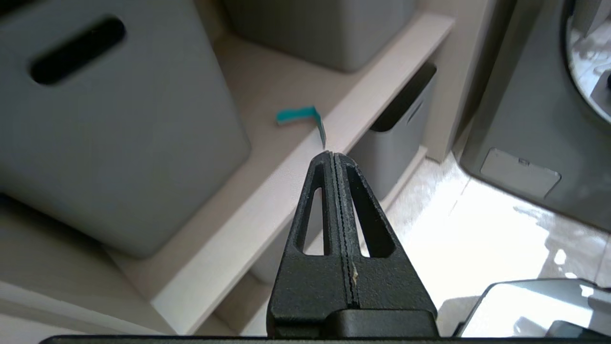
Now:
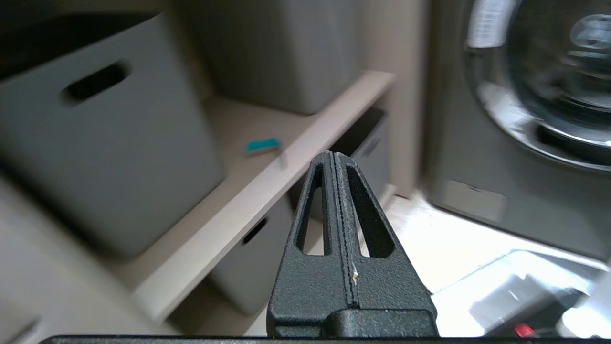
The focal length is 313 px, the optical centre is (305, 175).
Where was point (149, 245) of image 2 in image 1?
[167, 240]
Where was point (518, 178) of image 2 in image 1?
[584, 157]
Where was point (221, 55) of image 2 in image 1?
out of view
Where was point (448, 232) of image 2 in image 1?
[482, 204]
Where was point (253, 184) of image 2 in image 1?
[286, 164]
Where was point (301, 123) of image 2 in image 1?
[341, 83]
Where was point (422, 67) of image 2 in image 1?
[493, 13]
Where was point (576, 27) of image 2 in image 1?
out of view
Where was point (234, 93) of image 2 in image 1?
[254, 36]
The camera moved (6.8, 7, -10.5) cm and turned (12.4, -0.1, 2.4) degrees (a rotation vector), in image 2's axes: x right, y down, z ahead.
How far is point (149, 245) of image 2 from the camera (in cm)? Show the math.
In image 1: (167, 240)
Lens distortion: small
Without the rotation = (167, 240) rotated by (-12.4, 0.1, -2.4) degrees = (162, 321)
Parallax in y = 321 - 245 = 76 px
Pixels from centre = 321 - 175 = 146 px
Depth = (focal length * move down - pixels from centre * move ahead) / parallax = (313 * 7 - 146 * (-10.5)) / 76 = (2191 - (-1533)) / 76 = 3724 / 76 = 49.0 cm
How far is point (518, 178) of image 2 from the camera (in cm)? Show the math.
In image 1: (584, 157)
Lens distortion: small
Without the rotation = (584, 157) rotated by (-12.4, 0.1, -2.4) degrees = (587, 213)
Parallax in x = 587 - 518 = 69 px
Pixels from centre = 587 - 305 = 282 px
Depth = (focal length * move right - pixels from centre * move ahead) / parallax = (313 * 6.8 - 282 * (-10.5)) / 69 = (2128.4 - (-2961)) / 69 = 5089.4 / 69 = 73.8 cm
